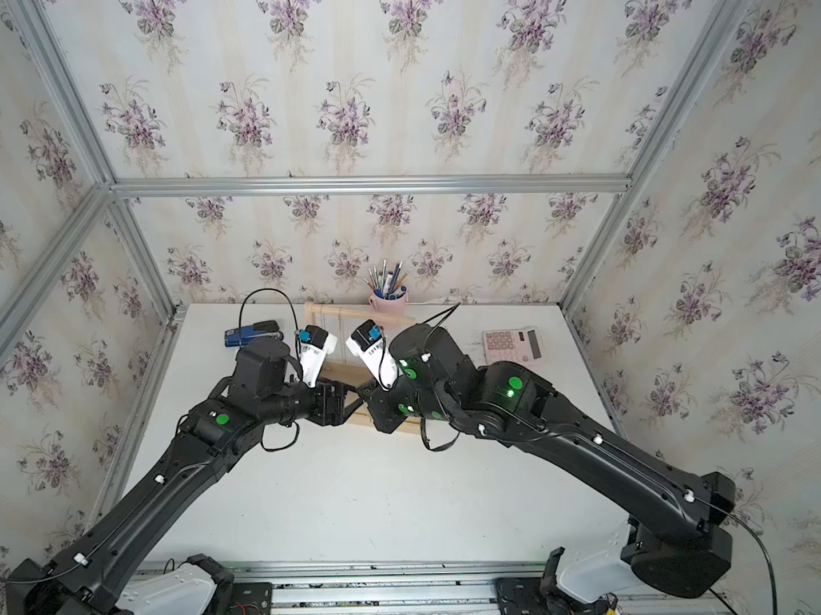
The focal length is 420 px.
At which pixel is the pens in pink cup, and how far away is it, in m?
(387, 284), 1.137 m
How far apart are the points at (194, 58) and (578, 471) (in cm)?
94.0
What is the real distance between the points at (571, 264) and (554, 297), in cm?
12.3
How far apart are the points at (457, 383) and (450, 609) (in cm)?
51.9
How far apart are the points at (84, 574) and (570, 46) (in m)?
1.105
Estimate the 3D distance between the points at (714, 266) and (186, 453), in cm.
97.0
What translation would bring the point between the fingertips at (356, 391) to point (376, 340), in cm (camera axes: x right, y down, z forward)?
2.7, -7.9, -10.9
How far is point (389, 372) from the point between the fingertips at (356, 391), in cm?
14.2
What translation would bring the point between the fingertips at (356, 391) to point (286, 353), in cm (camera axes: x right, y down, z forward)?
-9.4, -6.2, -9.8
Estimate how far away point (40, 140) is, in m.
0.767
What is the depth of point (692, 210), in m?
0.836
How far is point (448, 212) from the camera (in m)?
1.066
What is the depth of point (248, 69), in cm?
81.4
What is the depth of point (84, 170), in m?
0.891
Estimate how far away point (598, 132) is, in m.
0.908
